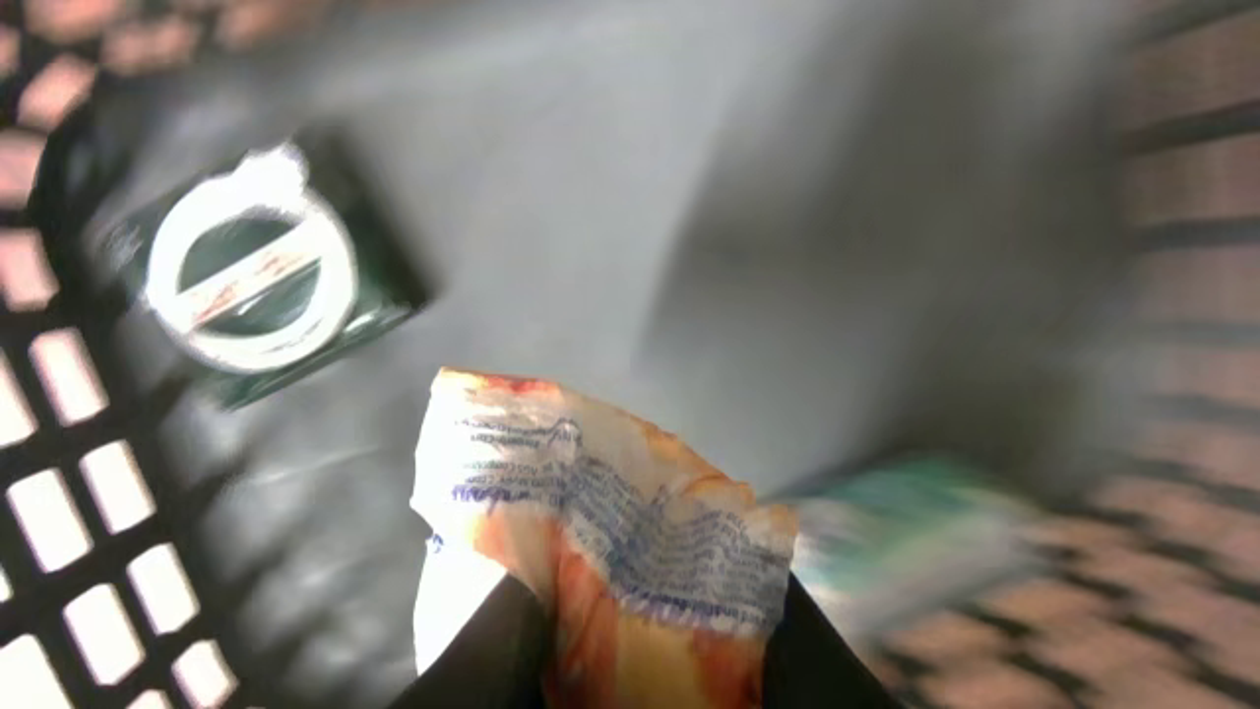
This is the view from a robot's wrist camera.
Suppose the camera were aimed squarely at the orange-and-yellow crinkled foil snack packet seen at 566,499. Which way, left or right, should it pan to center the green packet seen at 256,257?
left

If the image were flipped so that left becomes right, which side of the green packet seen at 256,257 would the orange-and-yellow crinkled foil snack packet seen at 566,499 be on, right or left?
left

If the photo is revealed on screen with a downward wipe, which of the green packet seen at 256,257 or the orange-and-yellow crinkled foil snack packet seen at 566,499 shows up first?
the green packet

